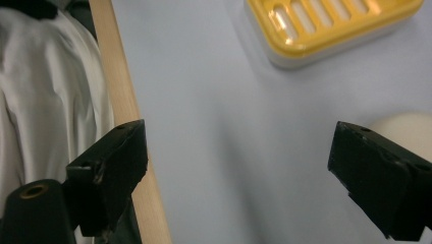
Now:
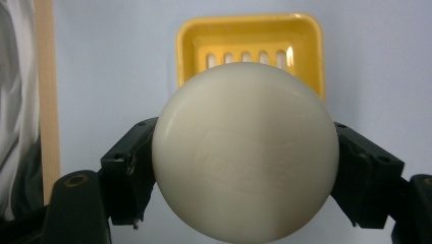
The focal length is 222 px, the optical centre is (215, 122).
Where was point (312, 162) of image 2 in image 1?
out of view
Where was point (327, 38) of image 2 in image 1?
out of view
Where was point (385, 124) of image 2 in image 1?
out of view
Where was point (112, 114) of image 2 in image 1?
[196, 95]
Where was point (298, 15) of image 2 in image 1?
out of view
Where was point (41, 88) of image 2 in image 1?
[115, 102]
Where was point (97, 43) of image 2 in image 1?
[163, 38]
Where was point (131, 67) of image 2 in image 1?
[202, 47]
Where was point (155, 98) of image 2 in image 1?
[235, 66]
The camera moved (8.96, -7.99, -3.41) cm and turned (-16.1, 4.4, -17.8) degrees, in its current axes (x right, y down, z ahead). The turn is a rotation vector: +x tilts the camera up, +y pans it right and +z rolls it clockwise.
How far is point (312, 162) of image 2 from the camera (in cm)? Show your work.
Match in image 1: out of view, so can't triangulate
Estimated depth ~ 7.4 cm
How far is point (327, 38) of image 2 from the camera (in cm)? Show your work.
Match in image 1: out of view, so can't triangulate
Estimated depth ~ 22.6 cm
